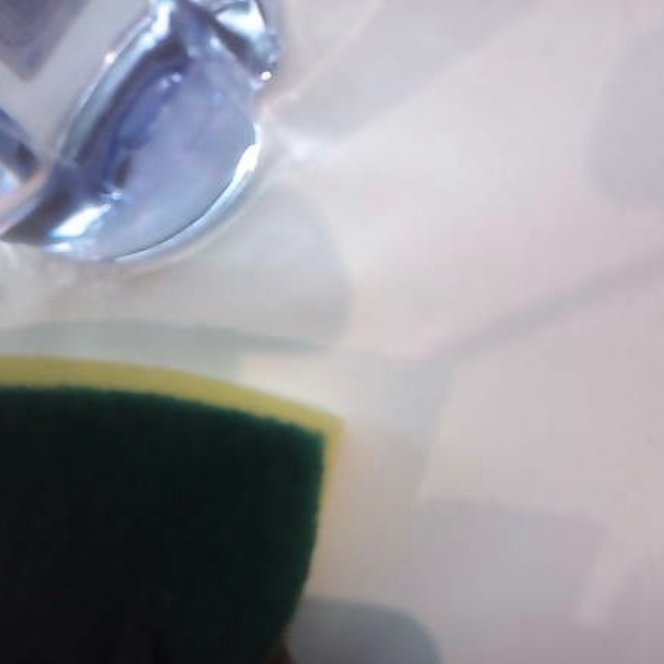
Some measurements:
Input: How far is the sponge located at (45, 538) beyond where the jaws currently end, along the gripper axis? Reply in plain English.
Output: Along the tool axis, the sponge located at (45, 538) sits beyond the tool tip by 0.8 centimetres.
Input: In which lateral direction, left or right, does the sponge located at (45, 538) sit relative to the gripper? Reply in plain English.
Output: For alignment with the sponge located at (45, 538), the direction of travel is left.
